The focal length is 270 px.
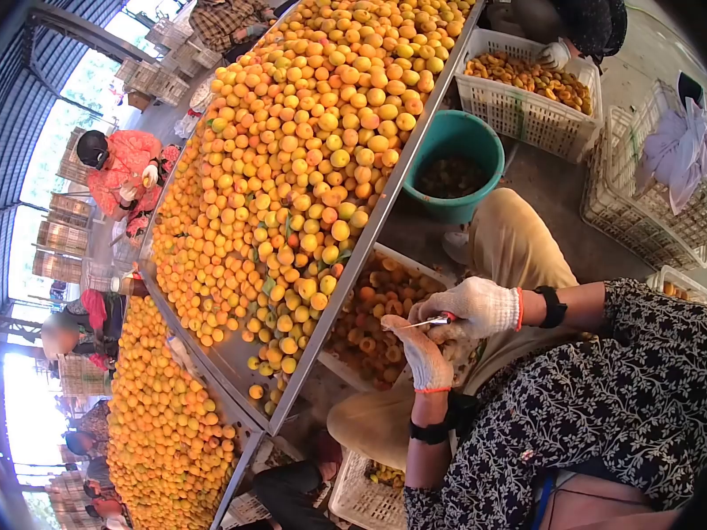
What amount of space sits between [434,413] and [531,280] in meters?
0.260

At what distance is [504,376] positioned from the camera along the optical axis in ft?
1.108

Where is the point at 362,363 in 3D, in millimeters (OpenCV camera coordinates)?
(25, 264, 696)

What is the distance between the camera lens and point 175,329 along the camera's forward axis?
0.723m

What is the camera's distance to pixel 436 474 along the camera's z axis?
11.64 inches

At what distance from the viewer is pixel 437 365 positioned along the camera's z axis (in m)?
0.324

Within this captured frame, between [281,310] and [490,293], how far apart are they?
422mm

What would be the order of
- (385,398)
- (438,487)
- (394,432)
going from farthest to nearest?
(385,398) → (394,432) → (438,487)

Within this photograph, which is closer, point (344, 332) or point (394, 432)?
point (394, 432)

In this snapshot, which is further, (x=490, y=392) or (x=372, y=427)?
(x=372, y=427)

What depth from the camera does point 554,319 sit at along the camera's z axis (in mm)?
298

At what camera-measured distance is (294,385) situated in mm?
516

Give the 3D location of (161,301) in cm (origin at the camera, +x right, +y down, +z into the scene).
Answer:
(-67.7, 12.7, 77.9)

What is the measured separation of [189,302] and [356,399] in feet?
1.921

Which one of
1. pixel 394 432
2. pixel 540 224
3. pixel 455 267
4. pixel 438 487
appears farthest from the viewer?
pixel 455 267

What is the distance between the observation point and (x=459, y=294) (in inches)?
12.84

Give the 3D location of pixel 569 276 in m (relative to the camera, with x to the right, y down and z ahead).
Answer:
(0.384, 0.018, 0.368)

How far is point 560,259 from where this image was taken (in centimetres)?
36.9

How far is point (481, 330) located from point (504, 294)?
5.9 cm

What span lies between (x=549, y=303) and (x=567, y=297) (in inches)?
1.27

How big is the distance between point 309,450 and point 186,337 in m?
0.638

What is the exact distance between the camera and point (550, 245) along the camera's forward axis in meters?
0.367
